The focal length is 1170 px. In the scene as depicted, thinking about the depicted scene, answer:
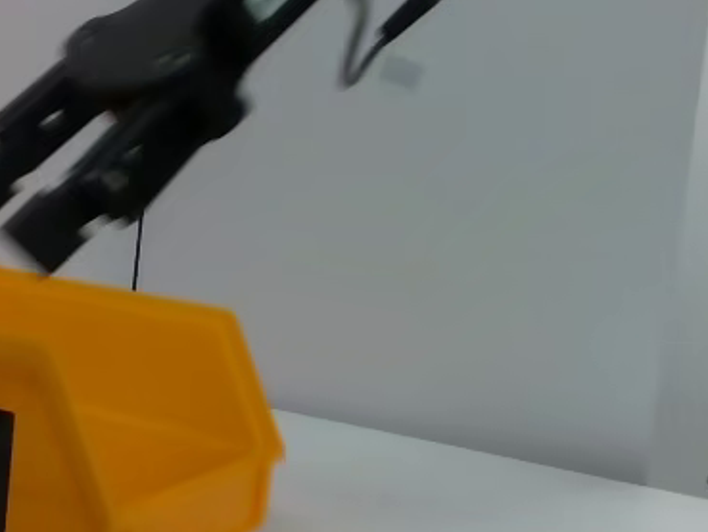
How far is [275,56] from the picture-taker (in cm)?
86.1

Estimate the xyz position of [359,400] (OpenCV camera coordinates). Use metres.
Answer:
(0.004, 0.098, 0.858)

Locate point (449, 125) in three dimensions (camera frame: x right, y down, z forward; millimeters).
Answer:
(67, -99, 829)

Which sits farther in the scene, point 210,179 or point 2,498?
point 210,179

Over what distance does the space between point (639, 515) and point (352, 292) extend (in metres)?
0.26

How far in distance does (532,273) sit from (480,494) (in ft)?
0.57

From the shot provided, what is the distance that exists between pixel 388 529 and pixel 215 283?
308mm

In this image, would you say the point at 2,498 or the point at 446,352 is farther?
the point at 446,352

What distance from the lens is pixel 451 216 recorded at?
32.77 inches

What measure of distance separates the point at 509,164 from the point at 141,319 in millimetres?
354

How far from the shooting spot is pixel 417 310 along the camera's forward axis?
843 mm

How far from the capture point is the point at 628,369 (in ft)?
2.65

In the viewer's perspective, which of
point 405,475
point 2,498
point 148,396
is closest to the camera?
point 2,498

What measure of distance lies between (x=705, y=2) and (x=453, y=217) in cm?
21.6

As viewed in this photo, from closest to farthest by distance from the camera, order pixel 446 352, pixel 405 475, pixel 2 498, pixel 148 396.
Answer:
pixel 2 498 → pixel 148 396 → pixel 405 475 → pixel 446 352

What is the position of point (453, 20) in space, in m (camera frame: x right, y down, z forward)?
(0.070, -0.173, 0.824)

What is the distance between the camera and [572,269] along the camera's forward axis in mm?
813

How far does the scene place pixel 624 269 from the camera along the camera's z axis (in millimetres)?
804

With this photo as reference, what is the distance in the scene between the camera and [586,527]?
681 mm

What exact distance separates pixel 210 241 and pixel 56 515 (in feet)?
1.55

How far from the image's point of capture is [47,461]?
424mm

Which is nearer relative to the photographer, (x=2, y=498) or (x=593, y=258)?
(x=2, y=498)

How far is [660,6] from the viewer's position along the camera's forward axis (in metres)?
0.79
